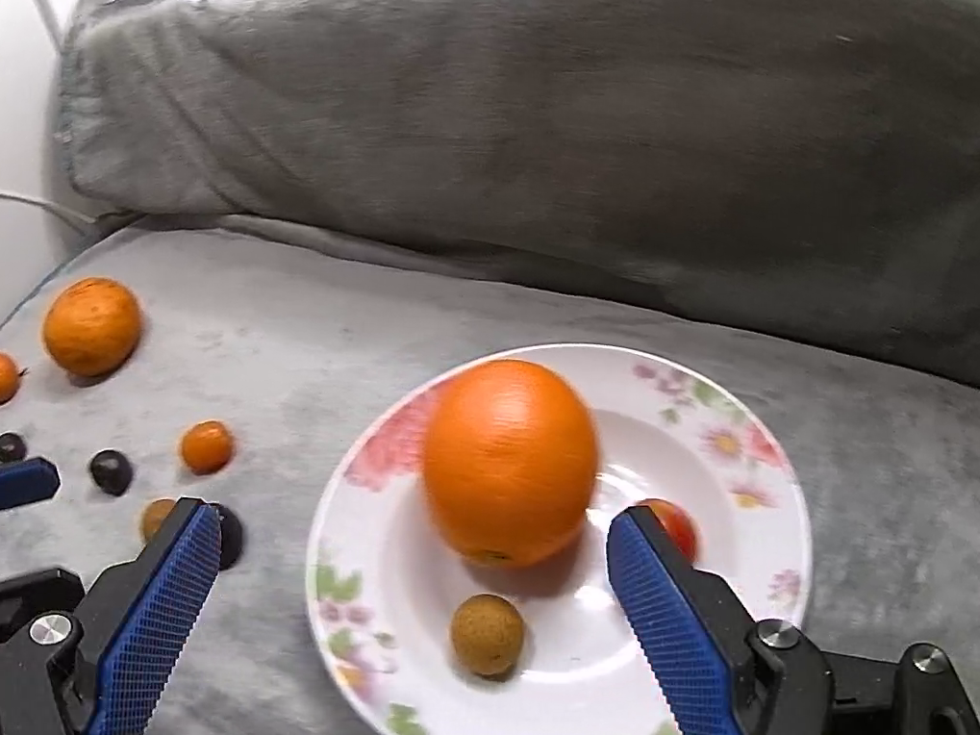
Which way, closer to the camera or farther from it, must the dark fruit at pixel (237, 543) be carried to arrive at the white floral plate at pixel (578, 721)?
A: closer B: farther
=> A: closer
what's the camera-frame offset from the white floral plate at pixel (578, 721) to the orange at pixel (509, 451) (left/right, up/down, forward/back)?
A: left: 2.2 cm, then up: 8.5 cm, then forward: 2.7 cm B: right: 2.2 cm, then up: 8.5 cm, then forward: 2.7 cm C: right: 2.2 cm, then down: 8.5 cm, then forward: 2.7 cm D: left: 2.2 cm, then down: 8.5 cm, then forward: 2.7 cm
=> A: left: 2.2 cm, then up: 8.5 cm, then forward: 2.7 cm
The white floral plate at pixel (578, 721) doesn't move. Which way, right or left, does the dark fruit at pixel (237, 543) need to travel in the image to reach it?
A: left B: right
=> B: right
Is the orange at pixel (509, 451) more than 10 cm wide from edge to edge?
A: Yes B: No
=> B: No
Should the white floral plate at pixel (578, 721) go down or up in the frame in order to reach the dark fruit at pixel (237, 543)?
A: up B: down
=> A: up
